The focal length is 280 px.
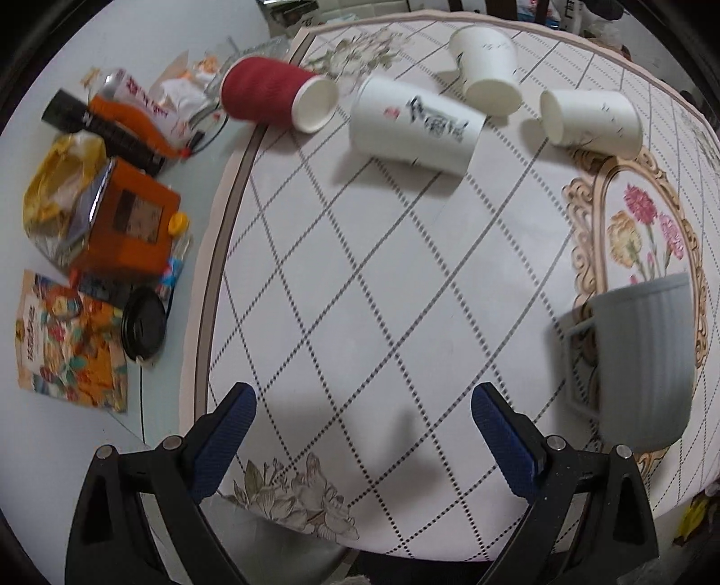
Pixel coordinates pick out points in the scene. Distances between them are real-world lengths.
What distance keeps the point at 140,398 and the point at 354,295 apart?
0.317 meters

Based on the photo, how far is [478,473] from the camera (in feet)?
0.518

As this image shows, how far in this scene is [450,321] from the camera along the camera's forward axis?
0.182 m

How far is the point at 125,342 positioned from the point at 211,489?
0.994 feet

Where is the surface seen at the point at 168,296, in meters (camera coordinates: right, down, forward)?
(-0.220, -0.010, 0.259)

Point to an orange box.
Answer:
(126, 221)

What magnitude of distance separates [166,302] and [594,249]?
42.5cm

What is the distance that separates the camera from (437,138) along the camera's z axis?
0.509 ft

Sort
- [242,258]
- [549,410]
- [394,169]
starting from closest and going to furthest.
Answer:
[549,410], [394,169], [242,258]

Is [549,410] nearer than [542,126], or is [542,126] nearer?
[549,410]

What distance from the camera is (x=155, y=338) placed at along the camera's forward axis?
0.832ft

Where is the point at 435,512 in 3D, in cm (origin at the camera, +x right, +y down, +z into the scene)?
(5.6, 15.6, 15.9)

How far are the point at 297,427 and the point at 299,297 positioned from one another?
10.3 centimetres

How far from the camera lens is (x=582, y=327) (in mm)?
154

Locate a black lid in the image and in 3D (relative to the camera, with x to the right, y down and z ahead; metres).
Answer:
(144, 324), at (-0.264, 0.024, 0.261)

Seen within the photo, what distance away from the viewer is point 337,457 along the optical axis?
186 millimetres

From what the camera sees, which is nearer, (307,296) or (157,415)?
(307,296)

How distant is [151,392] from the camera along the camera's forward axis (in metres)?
0.256

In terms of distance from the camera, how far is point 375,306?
0.197 meters

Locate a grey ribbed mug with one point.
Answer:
[639, 360]
